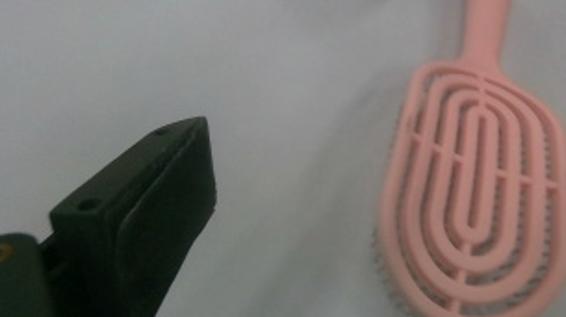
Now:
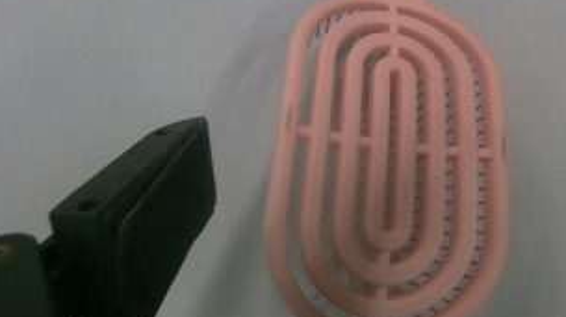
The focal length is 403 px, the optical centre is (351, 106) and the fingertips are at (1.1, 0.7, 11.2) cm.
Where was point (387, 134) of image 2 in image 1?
[475, 155]
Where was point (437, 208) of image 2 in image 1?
[511, 219]
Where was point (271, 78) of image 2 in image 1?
[378, 120]
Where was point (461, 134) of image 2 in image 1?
[533, 168]
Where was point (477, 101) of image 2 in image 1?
[546, 148]
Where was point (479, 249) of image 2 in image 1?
[547, 255]
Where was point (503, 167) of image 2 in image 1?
out of view
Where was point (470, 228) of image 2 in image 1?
[538, 239]
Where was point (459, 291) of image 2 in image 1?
[527, 293]
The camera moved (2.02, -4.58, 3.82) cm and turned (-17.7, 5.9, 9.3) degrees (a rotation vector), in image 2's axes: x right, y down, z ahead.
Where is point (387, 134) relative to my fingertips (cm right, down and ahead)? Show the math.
Same point in image 1: (475, 155)
Lens distortion: small
With the camera's turn undone = (475, 155) rotated by (17.7, -5.9, -9.3) degrees = (428, 13)
Parallax in y = 13 - 134 = -121 px
Pixels from centre = 13 - 106 = -93 px
Depth = (focal length * move down - pixels from centre * move ahead) / parallax = (403 * (-4.58) - (-93) * 3.82) / (-121) = (-1845.74 - (-355.26)) / (-121) = -1490.48 / (-121) = 12.3 cm
Right of the camera = (x - centre x) * depth / focal length = (387 - 351) * 12.3 / 403 = 1.1 cm
Down from the camera = (y - centre y) * depth / focal length = (134 - 106) * 12.3 / 403 = 0.9 cm
Offset = (right, down, depth) - fingertips = (1.1, 0.9, 12.3) - (1.1, 0.7, 11.2) = (0.0, 0.2, 1.1) cm
Would the fingertips close on that exact spot? maybe
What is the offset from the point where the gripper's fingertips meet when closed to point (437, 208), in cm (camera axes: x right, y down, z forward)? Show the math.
Same point in image 1: (511, 219)
Lens distortion: small
With the camera's turn undone = (511, 219) rotated by (17.7, -5.9, -9.3) degrees = (466, 68)
Parallax in y = 68 - 208 = -140 px
Pixels from centre = 68 - 106 = -38 px
Depth = (focal length * move down - pixels from centre * move ahead) / parallax = (403 * (-4.58) - (-38) * 3.82) / (-140) = (-1845.74 - (-145.16)) / (-140) = -1700.58 / (-140) = 12.1 cm
Right of the camera = (x - centre x) * depth / focal length = (437 - 351) * 12.1 / 403 = 2.6 cm
Down from the camera = (y - centre y) * depth / focal length = (208 - 106) * 12.1 / 403 = 3.1 cm
Offset = (right, down, depth) - fingertips = (2.6, 3.1, 12.1) - (1.1, 0.7, 11.2) = (1.5, 2.4, 0.9) cm
Would the fingertips close on that exact spot? no
